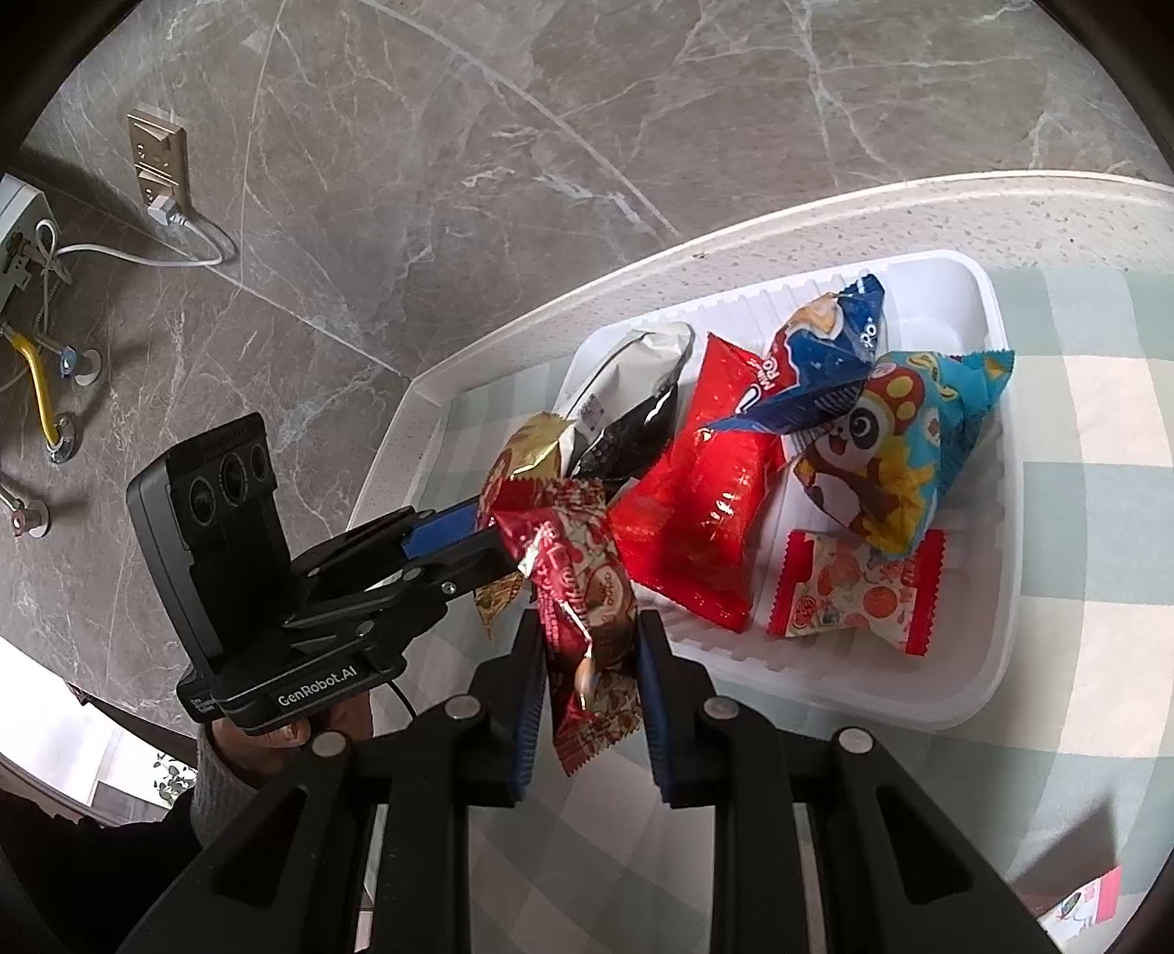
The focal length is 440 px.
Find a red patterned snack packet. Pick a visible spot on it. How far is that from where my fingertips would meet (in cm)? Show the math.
Where the fingertips would meet: at (589, 616), depth ≈ 12.9 cm
Red patterned snack packet: at (560, 541), depth ≈ 11.1 cm
Forward = object depth − fingertip depth = 11.1 − 12.9 = -1.8 cm
Right of the fingertips ≈ -0.7 cm
Down from the fingertips ≈ -2.5 cm
Distance = √(forward² + right² + down²) = √((-1.8)² + (-0.7)² + (-2.5)²) = 3.2 cm
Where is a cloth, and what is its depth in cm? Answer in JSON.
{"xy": [596, 833], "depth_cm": 18.1}
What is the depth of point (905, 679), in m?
0.12
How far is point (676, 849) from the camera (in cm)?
15.1
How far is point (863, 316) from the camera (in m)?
0.17
